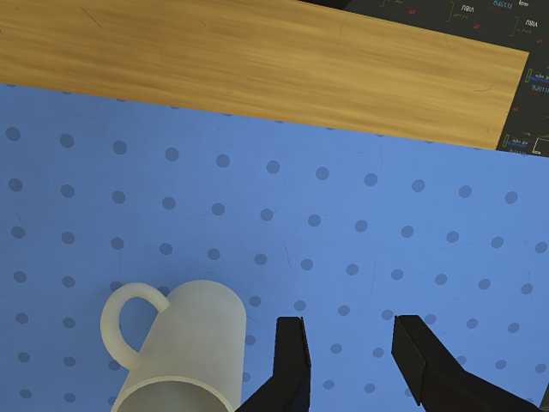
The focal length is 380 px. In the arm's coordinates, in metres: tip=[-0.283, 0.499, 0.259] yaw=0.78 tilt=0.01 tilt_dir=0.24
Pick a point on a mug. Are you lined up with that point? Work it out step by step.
Mug: pixel (180, 349)
Spot straight below the gripper: (300, 204)
Gap right in the picture ≈ -0.077 m
Gap up in the picture ≈ -0.062 m
Picture right, in the arm's axes = (cos(yaw), sin(yaw)) = (cos(0.78), sin(0.78)) = (0.711, 0.703)
Picture up, in the arm's axes = (-sin(yaw), cos(yaw)) = (-0.703, 0.711)
Move = gap right × picture right + gap up × picture up = -0.077 × (0.711, 0.703) + (-0.062) × (-0.703, 0.711) = (-0.011, -0.098) m
Goal = tip + move = (-0.283, 0.499) + (-0.011, -0.098) = (-0.294, 0.401) m
Length of the move = √((-0.011)² + (-0.098)²) = 0.099 m
Lined up (within 0.02 m)? 0.099 ≥ 0.02, so no
